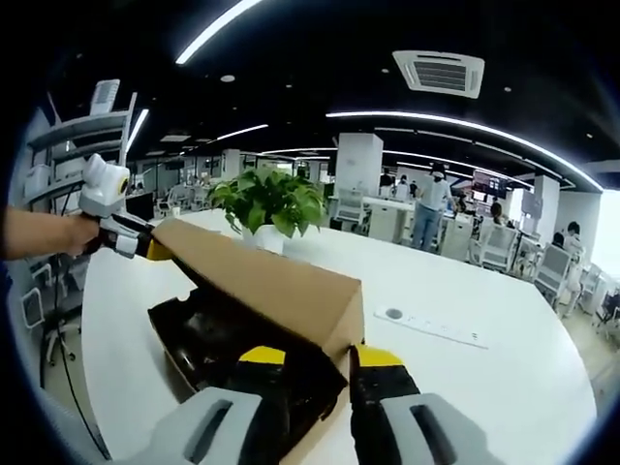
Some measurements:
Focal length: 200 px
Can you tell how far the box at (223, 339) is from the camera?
That's 0.243 m.

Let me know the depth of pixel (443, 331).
I'd estimate 0.368 m.

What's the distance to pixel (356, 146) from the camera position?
Close to 4.817 m.

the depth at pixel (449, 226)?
Roughly 2.561 m.

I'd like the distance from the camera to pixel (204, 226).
It's roughly 1.062 m from the lens.

